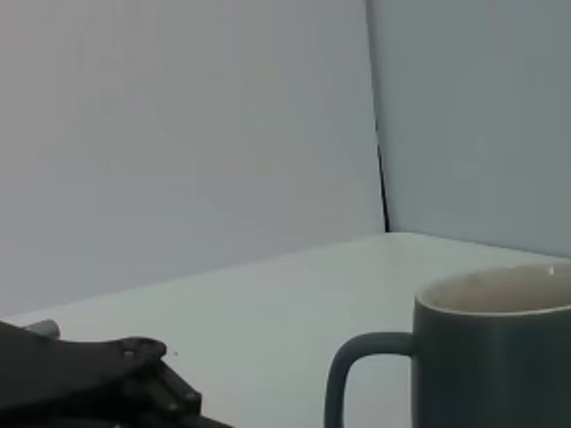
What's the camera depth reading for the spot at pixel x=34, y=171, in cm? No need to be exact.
Estimated at 87 centimetres.
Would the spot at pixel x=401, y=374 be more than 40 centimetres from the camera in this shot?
Yes
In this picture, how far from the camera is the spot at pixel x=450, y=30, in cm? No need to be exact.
The spot at pixel x=450, y=30 sits about 91 centimetres away.
